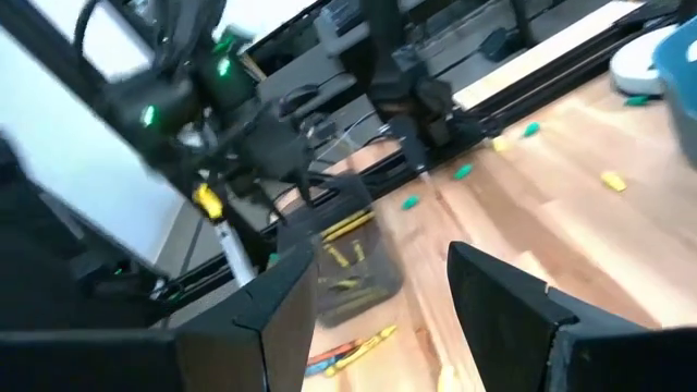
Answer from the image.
The fingertips would draw level with the yellow crayon near [388, 331] after a forward move of 0.222m.
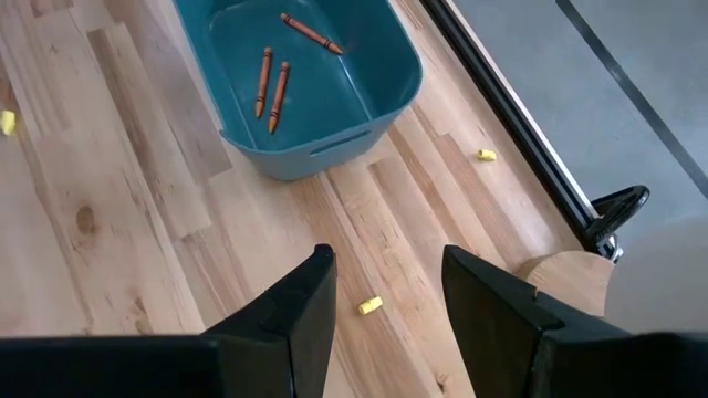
The fingertips would draw level with the orange crayon near [289, 20] after a forward move of 0.404m.
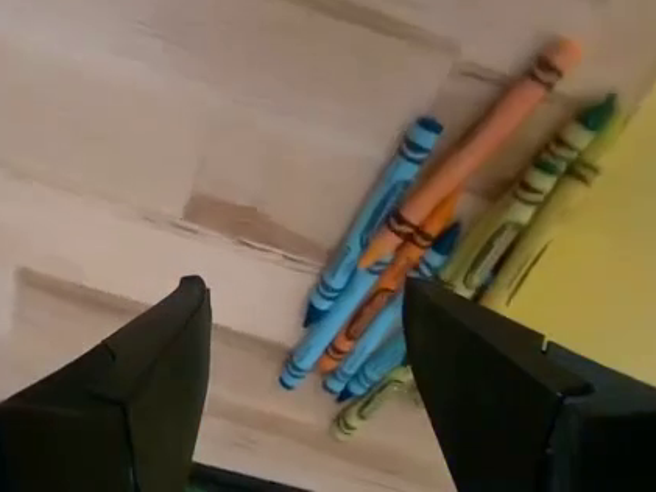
The fingertips would draw level with the orange crayon near [557, 61] after a forward move of 0.060m.
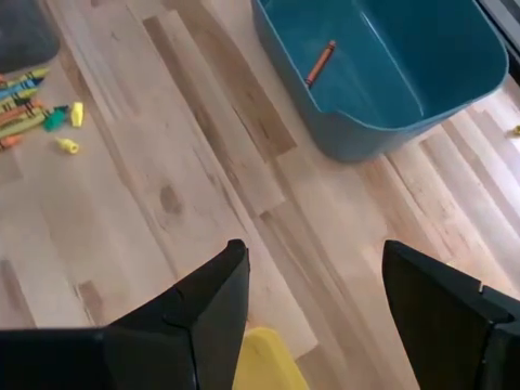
The fingertips would draw level with the teal bin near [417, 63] after a forward move of 0.365m.
